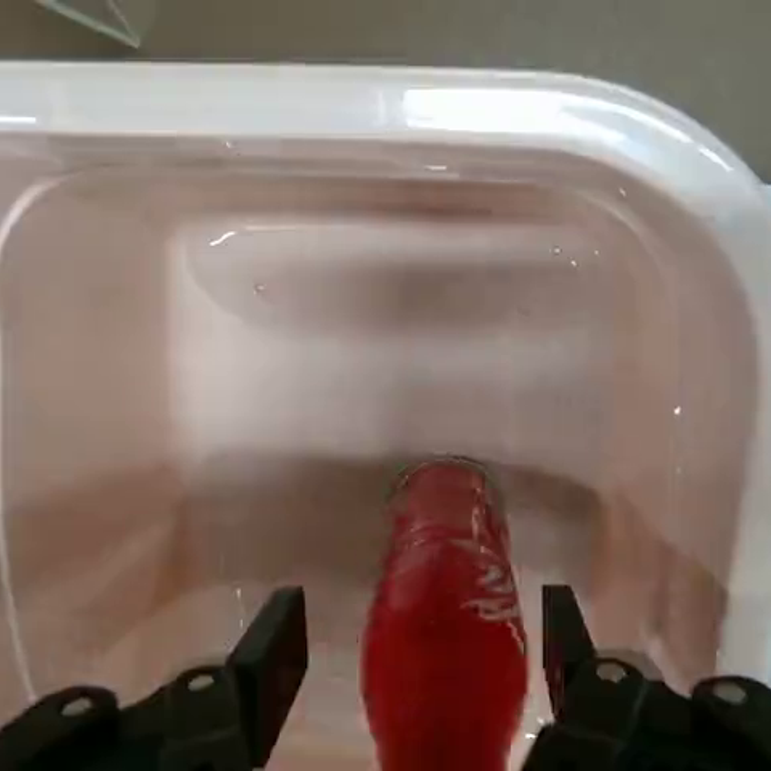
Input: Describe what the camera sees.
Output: The camera looks down into a white, glossy tub with rounded corners that seems to hold pinkish liquid. A red bottle-shaped object points into it from the bottom of the view, between two black gripper fingers. A plain grayish-brown surface is visible beyond the rim.
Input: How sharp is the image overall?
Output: Somewhat soft and blurry
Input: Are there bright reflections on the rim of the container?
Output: Yes, along the top edge
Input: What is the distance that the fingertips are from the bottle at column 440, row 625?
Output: about 3.6 centimetres
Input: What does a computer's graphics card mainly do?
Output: Renders images for the display
